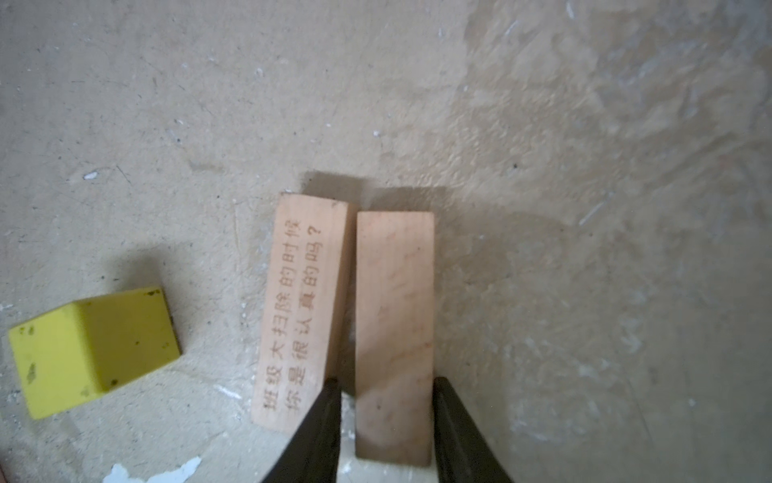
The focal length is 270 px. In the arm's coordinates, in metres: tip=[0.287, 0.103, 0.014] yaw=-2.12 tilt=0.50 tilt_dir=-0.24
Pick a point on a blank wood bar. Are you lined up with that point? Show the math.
Blank wood bar: at (394, 334)
Going straight down, the gripper lands at: (382, 395)
Offset right in the image ≈ 0.006 m
Offset up in the image ≈ 0.023 m
Image right, in the arm's axes = (cos(yaw), sin(yaw)) = (cos(-2.12), sin(-2.12)) = (-0.522, -0.853)
Image up, in the arm's axes = (-sin(yaw), cos(yaw)) = (0.853, -0.522)
Move = offset right × image right + offset up × image up = 0.006 × (-0.522, -0.853) + 0.023 × (0.853, -0.522) = (0.016, -0.017) m
Goal = tip + move = (0.287, 0.103) + (0.016, -0.017) = (0.303, 0.086) m
Distance to move = √(0.016² + (-0.017)²) = 0.023 m
Lined up (within 0.02 m)? 0.023 ≥ 0.02, so no
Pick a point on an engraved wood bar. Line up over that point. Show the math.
Engraved wood bar: at (298, 309)
Going straight down, the gripper lands at: (382, 395)
Offset right in the image ≈ -0.026 m
Offset up in the image ≈ 0.030 m
Image right, in the arm's axes = (cos(yaw), sin(yaw)) = (cos(-2.12), sin(-2.12)) = (-0.522, -0.853)
Image up, in the arm's axes = (-sin(yaw), cos(yaw)) = (0.853, -0.522)
Move = offset right × image right + offset up × image up = -0.026 × (-0.522, -0.853) + 0.030 × (0.853, -0.522) = (0.039, 0.007) m
Goal = tip + move = (0.287, 0.103) + (0.039, 0.007) = (0.326, 0.110) m
Distance to move = √(0.039² + 0.007²) = 0.040 m
Lined up before the move (within 0.02 m)? 0.040 ≥ 0.02, so no
